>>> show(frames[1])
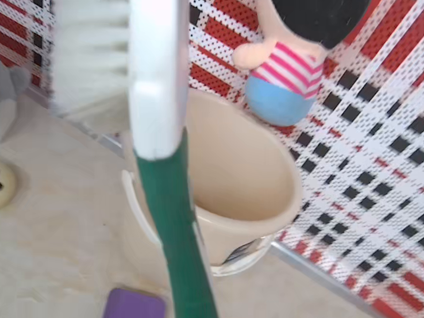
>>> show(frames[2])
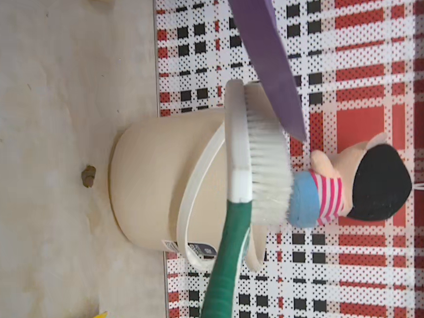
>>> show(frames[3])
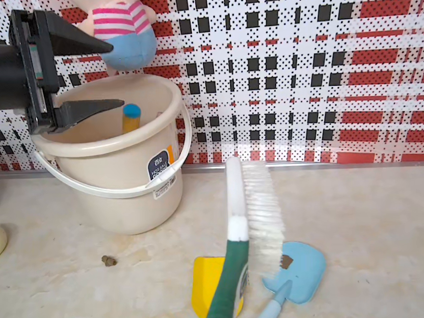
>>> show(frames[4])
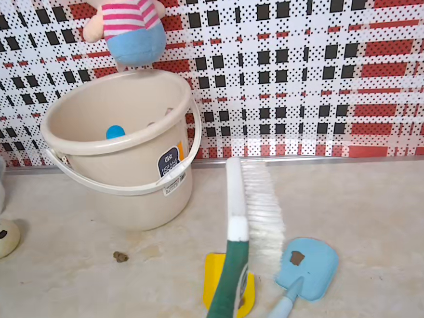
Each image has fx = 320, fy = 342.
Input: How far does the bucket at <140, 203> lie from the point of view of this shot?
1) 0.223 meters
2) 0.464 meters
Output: 2)
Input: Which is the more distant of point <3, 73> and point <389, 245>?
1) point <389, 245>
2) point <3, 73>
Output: 2)
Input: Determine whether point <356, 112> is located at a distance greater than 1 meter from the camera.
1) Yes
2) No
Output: 2)
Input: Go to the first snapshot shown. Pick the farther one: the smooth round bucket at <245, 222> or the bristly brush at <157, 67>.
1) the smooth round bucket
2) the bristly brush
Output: 1)
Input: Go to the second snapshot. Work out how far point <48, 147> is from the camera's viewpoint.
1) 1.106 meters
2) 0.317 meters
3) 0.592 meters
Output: 2)
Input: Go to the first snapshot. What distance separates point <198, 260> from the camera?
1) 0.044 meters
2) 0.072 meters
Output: 2)
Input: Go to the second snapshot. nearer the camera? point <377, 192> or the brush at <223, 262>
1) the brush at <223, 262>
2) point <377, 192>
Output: 1)
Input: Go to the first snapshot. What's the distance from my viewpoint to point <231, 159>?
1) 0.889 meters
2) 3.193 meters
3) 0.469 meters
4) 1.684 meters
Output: 3)
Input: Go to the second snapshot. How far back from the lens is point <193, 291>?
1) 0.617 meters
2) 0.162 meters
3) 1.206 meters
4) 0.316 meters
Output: 1)
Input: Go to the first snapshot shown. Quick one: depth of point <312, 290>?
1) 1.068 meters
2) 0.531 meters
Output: 2)
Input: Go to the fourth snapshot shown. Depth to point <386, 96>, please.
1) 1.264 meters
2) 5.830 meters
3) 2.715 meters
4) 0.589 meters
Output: 4)
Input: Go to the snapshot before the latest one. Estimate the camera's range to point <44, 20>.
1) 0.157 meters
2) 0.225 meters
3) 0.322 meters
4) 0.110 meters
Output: 3)
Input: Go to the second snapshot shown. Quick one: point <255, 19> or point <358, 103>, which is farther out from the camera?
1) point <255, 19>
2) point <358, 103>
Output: 2)
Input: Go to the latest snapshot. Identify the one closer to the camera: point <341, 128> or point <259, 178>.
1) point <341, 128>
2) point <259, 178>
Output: 2)
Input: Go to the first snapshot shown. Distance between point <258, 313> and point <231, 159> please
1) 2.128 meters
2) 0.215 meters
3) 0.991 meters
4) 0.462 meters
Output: 2)
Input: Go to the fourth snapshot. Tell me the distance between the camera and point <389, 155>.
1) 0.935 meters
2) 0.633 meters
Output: 2)
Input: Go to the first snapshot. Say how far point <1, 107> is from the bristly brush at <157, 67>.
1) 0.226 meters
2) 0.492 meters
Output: 2)
